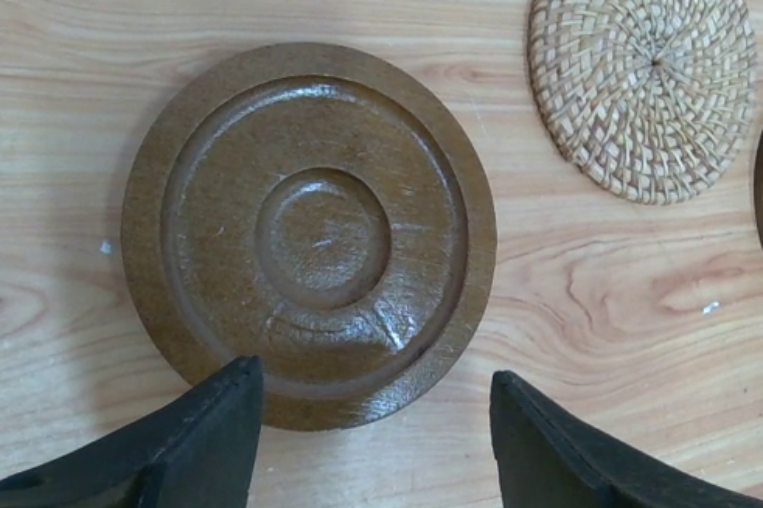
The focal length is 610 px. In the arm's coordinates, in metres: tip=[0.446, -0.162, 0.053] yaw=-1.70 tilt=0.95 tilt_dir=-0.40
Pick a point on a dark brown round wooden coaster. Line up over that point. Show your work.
Dark brown round wooden coaster: pixel (311, 221)
Where the gripper would land: (339, 369)
Gap right in the picture ≈ -0.010 m
Gap up in the picture ≈ 0.043 m
Picture right, in the arm's axes = (cos(yaw), sin(yaw)) = (cos(-1.70), sin(-1.70)) = (-0.129, -0.992)
Picture up, in the arm's axes = (-sin(yaw), cos(yaw)) = (0.992, -0.129)
Move = gap right * picture right + gap up * picture up = -0.010 * (-0.129, -0.992) + 0.043 * (0.992, -0.129) = (0.044, 0.004) m
Target = tip + move = (0.446, -0.162) + (0.044, 0.004) = (0.490, -0.158) m
Length of the move = sqrt(0.044^2 + 0.004^2) = 0.044 m
Already lined up (within 0.02 m)? 0.044 >= 0.02, so no
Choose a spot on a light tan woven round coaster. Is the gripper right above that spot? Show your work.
Light tan woven round coaster: pixel (642, 41)
Where the gripper would land: (339, 369)
Gap right in the picture ≈ 0.109 m
Gap up in the picture ≈ 0.117 m
Picture right, in the arm's axes = (cos(yaw), sin(yaw)) = (cos(-1.70), sin(-1.70)) = (-0.129, -0.992)
Picture up, in the arm's axes = (-sin(yaw), cos(yaw)) = (0.992, -0.129)
Move = gap right * picture right + gap up * picture up = 0.109 * (-0.129, -0.992) + 0.117 * (0.992, -0.129) = (0.102, -0.123) m
Target = tip + move = (0.446, -0.162) + (0.102, -0.123) = (0.548, -0.285) m
Length of the move = sqrt(0.102^2 + (-0.123)^2) = 0.160 m
Lined up (within 0.02 m)? 0.160 >= 0.02, so no
